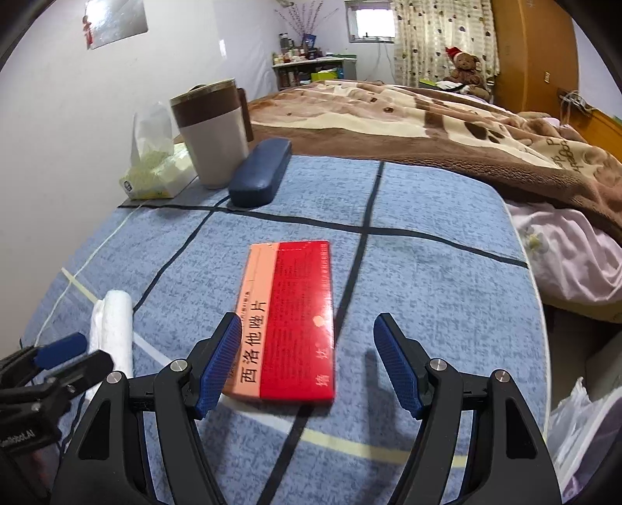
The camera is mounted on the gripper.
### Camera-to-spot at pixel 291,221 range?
0.212 metres

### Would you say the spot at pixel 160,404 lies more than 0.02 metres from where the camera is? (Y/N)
Y

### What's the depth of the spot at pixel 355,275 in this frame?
0.161 metres

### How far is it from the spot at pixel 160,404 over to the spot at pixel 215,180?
0.274 metres

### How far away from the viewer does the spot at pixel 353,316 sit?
0.140 metres

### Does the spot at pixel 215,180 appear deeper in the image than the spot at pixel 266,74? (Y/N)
N

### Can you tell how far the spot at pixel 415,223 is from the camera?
0.188 metres

